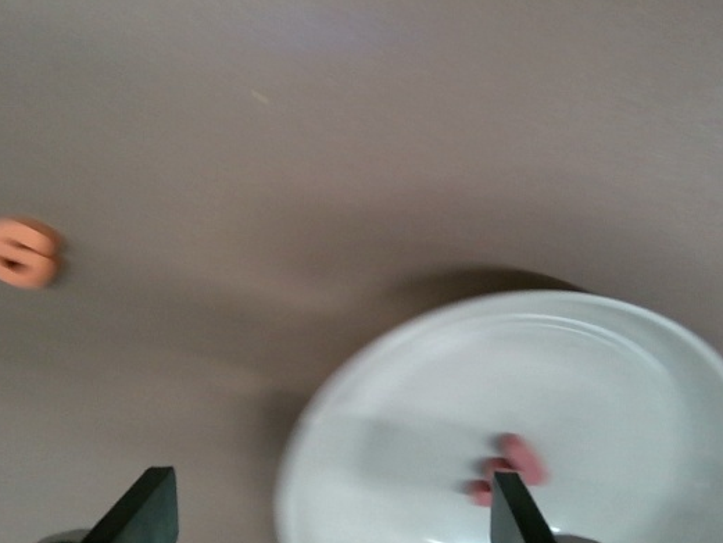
| viewer distance to the beige plate @ (344, 413) | 22cm. |
| distance camera to the spot at (415, 150) | 20cm. |
| the spot at (29, 474) distance from viewpoint | 24cm. |
| straight-line distance the spot at (691, 361) to the beige plate @ (344, 413) | 14cm. |
| viewer distance to the spot at (330, 245) | 21cm. |
